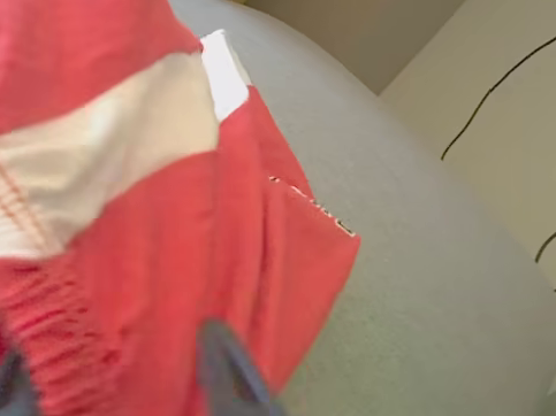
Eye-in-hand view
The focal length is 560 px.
Query: If you measured from the camera, would the spot at x=387, y=294 or the spot at x=413, y=163 be closer?
Result: The spot at x=387, y=294
Query: Estimate depth: the spot at x=404, y=85. Give it in m.
Result: Around 1.03 metres
Query: quick q: the spot at x=159, y=94 under 0.2 metres from the cam? Answer yes or no.
Result: Yes
Query: how far away is the spot at x=517, y=200 from the camera in this shot
Give it in m.
Result: Around 0.94 metres
Query: Say the depth of the spot at x=473, y=367. Give it in m.
Result: Around 0.40 metres
